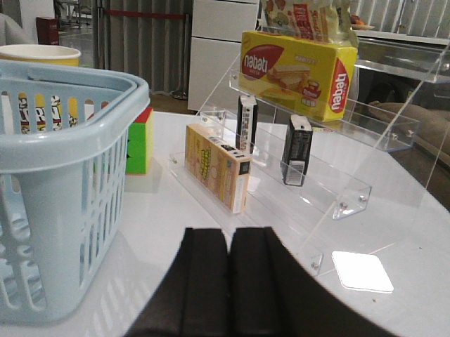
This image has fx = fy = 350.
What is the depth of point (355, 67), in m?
0.433
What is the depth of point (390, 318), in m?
0.347
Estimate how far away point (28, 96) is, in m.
0.397
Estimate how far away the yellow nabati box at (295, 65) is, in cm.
45.0
